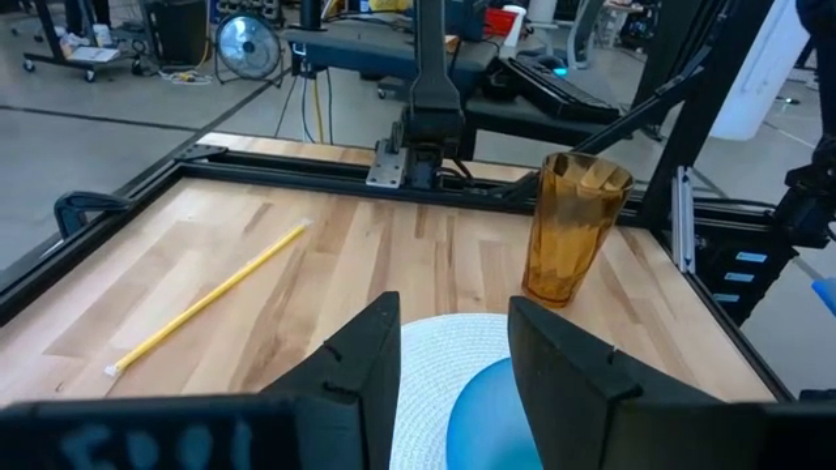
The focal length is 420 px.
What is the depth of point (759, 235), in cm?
64.1
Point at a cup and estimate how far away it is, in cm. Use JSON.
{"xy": [570, 223], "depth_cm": 42.3}
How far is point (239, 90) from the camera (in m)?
3.566
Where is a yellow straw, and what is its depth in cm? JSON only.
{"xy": [114, 370], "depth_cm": 35.1}
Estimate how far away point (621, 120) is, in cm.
57.7
